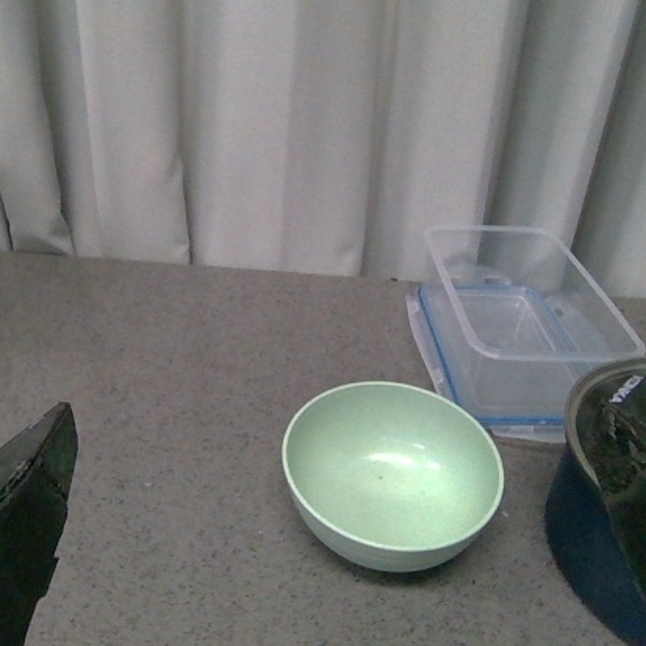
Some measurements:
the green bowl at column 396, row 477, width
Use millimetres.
Around 132 mm, I'd say.
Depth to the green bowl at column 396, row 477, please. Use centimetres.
The depth is 43.1 cm.
